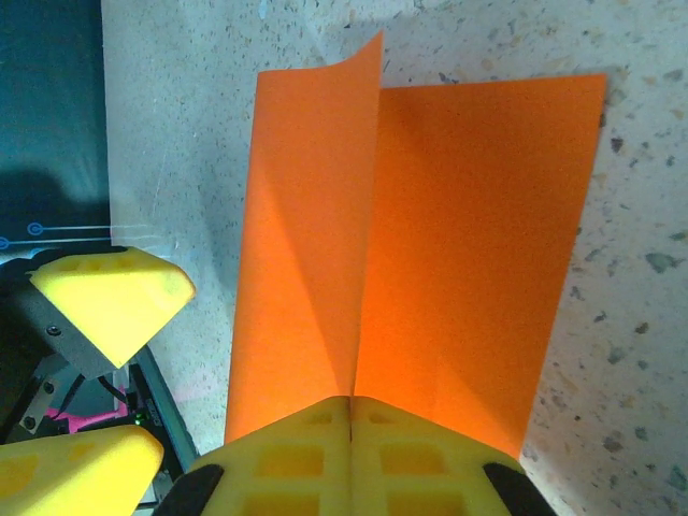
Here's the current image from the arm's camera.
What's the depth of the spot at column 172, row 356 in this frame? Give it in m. It's roughly 0.349 meters from the lens.
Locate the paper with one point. column 452, row 247
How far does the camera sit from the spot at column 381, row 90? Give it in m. The depth is 0.117 meters.
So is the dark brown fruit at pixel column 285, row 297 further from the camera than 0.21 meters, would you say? I'd need a view that shows the dark brown fruit, and this one doesn't.
